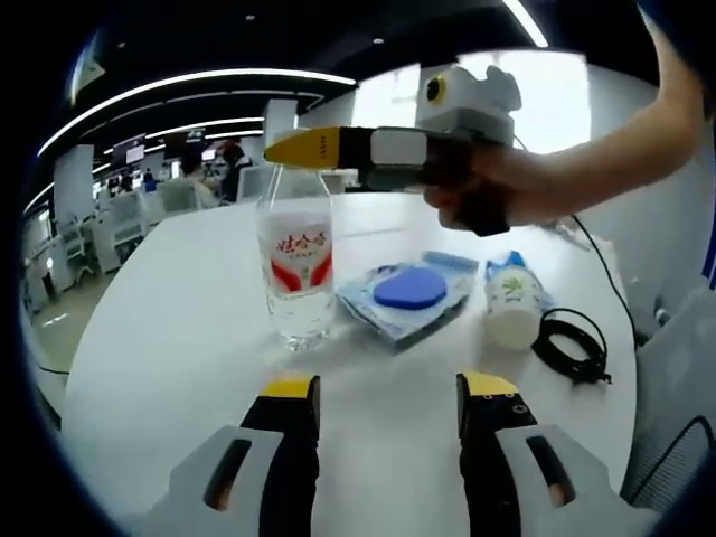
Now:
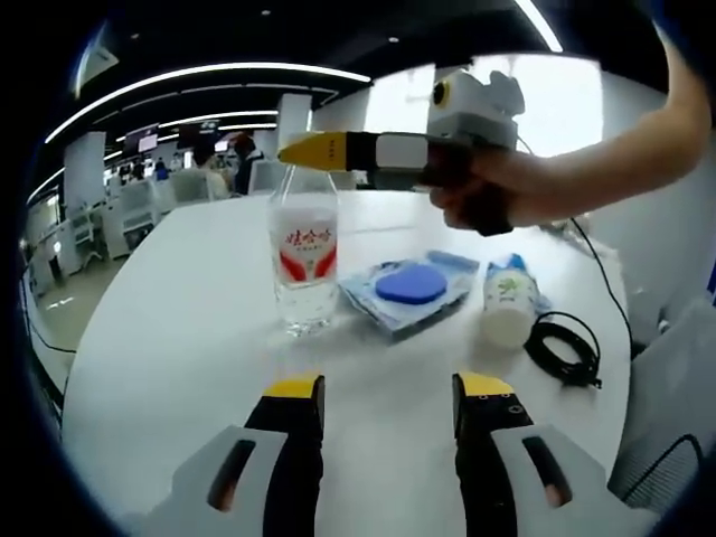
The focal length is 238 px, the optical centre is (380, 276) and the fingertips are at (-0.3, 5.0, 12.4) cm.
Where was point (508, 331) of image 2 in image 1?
[515, 333]
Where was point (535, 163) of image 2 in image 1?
[532, 160]
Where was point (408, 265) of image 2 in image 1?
[406, 268]
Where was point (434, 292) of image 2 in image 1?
[434, 296]
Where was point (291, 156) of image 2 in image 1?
[279, 154]
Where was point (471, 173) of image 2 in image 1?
[470, 171]
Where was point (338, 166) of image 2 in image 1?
[330, 164]
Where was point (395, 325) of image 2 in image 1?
[397, 333]
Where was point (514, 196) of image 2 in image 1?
[511, 194]
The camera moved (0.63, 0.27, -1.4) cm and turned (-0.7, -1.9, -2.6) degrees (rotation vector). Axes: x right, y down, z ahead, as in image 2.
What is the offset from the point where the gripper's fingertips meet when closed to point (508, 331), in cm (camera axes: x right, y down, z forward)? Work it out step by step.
Same point in image 1: (515, 333)
Lens distortion: too large to triangulate
Estimated depth ≈ 20.9 cm
Right of the camera ≈ 12.8 cm
Down from the camera ≈ 5.6 cm
From the fingertips = (right, down, depth) − fingertips = (12.8, 5.6, 20.9) − (-0.3, 5.0, 12.4) = (13.1, 0.6, 8.5) cm
If I closed now, would that point be between the fingertips? no
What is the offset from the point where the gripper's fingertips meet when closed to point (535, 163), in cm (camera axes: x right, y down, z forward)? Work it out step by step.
Same point in image 1: (532, 160)
Lens distortion: too large to triangulate
Estimated depth ≈ 14.4 cm
Right of the camera ≈ 12.3 cm
Down from the camera ≈ -8.9 cm
From the fingertips = (right, down, depth) − fingertips = (12.3, -8.9, 14.4) − (-0.3, 5.0, 12.4) = (12.6, -13.9, 2.0) cm
If I closed now, would that point be between the fingertips? no
